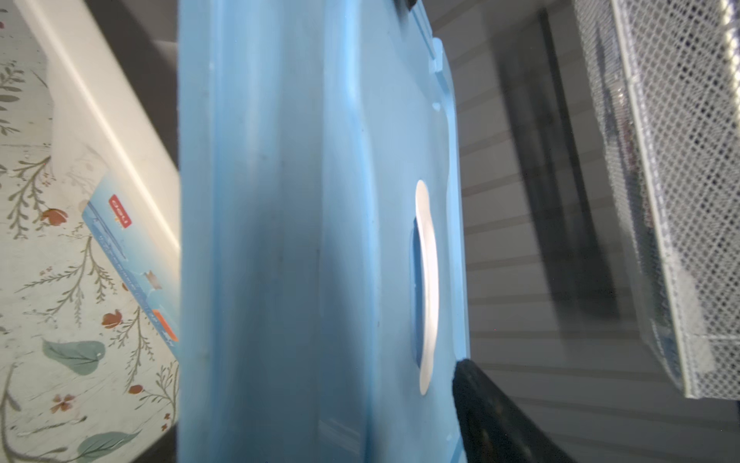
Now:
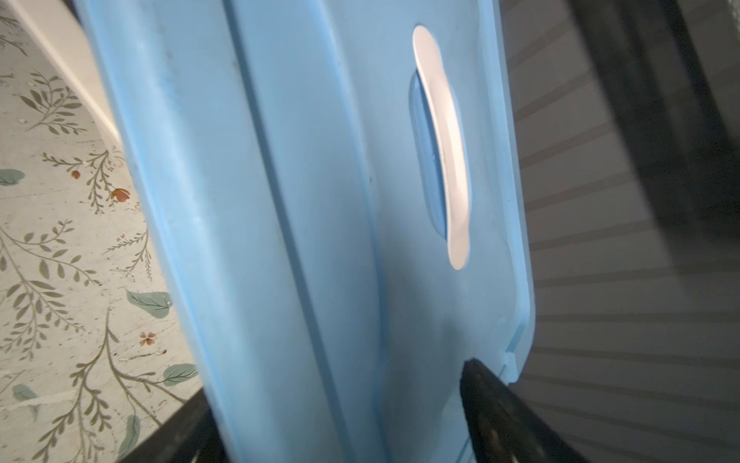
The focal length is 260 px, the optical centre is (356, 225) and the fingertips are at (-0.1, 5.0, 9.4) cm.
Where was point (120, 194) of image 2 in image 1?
[54, 216]
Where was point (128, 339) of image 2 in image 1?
[35, 405]
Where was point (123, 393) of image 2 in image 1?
out of view
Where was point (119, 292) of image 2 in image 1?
[32, 343]
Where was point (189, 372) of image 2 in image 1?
[112, 443]
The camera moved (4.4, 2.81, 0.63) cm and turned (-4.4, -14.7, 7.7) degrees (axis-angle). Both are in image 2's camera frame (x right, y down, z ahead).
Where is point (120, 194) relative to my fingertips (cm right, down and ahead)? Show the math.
In image 1: (54, 216)
Lens distortion: small
Corrected for the turn = (54, 216) rotated by (4.4, 14.7, -7.7) degrees = (177, 228)
Disparity in x = 177 − 120 = 57 px
Pixels from centre = 177 − 356 = -179 px
Depth = (focal length × move right − pixels from centre × move ahead) / disparity = (260 × 4.4 − (-179) × 0.63) / 57 = (1144 − (-112.77)) / 57 = 1256.77 / 57 = 22.0 cm
Right of the camera ≈ -20.0 cm
Down from the camera ≈ -2.4 cm
Offset = (right, down, depth) − fingertips = (-20.0, -2.4, 22.0) − (-0.1, 5.0, 9.4) = (-19.9, -7.4, 12.6) cm
Between the fingers? no
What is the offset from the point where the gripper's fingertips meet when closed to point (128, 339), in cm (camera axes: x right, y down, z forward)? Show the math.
In image 1: (35, 405)
Lens distortion: small
Corrected for the turn = (35, 405) rotated by (4.4, 14.7, -7.7) degrees = (192, 371)
Disparity in x = 192 − 128 = 64 px
Pixels from centre = 192 − 356 = -164 px
Depth = (focal length × move right − pixels from centre × move ahead) / disparity = (260 × 4.4 − (-164) × 0.63) / 64 = (1144 − (-103.32)) / 64 = 1247.32 / 64 = 19.5 cm
Right of the camera ≈ -17.1 cm
Down from the camera ≈ 8.0 cm
Offset = (right, down, depth) − fingertips = (-17.1, 8.0, 19.5) − (-0.1, 5.0, 9.4) = (-17.0, 3.0, 10.1) cm
Between the fingers? no
